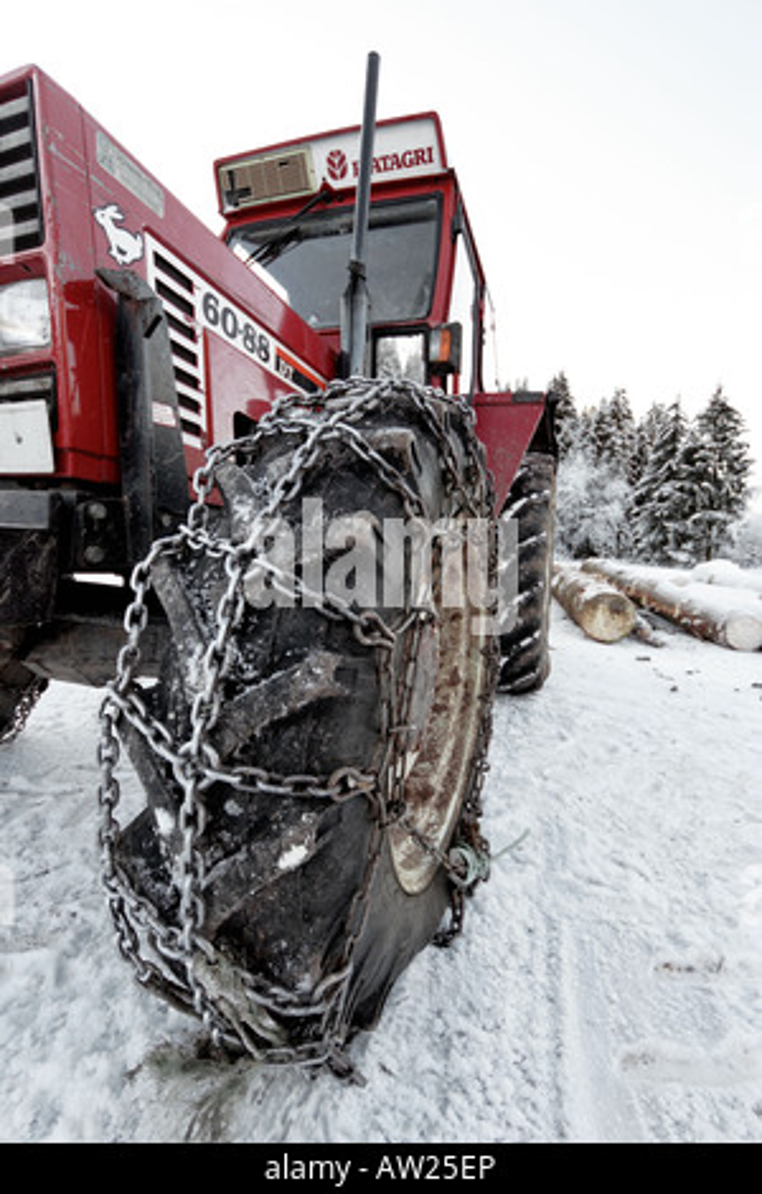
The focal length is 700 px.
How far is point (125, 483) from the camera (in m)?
1.657
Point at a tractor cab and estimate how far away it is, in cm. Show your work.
Position in the image: (400, 245)
Edge pixels: (257, 151), (494, 379)
Apparent size = √((494 - 257)² + (379 - 151)²) = 329 px
Physical size ≈ 149.3 cm
Depth = focal length · physical size / apparent size = 700 · 149.3 / 329 = 317.7 cm
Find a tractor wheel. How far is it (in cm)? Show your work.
Position in the image: (318, 720)
Edge pixels: (267, 1055), (369, 384)
Apparent size = √((369 - 267)² + (1055 - 384)²) = 679 px
Physical size ≈ 115.6 cm
Depth = focal length · physical size / apparent size = 700 · 115.6 / 679 = 119.2 cm
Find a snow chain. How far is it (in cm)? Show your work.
Position in the image: (207, 771)
Edge pixels: (222, 1045), (334, 384)
Apparent size = √((334 - 222)² + (1045 - 384)²) = 670 px
Physical size ≈ 110.2 cm
Depth = focal length · physical size / apparent size = 700 · 110.2 / 670 = 115.1 cm
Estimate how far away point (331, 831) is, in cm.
114.3
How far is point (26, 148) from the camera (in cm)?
155.0
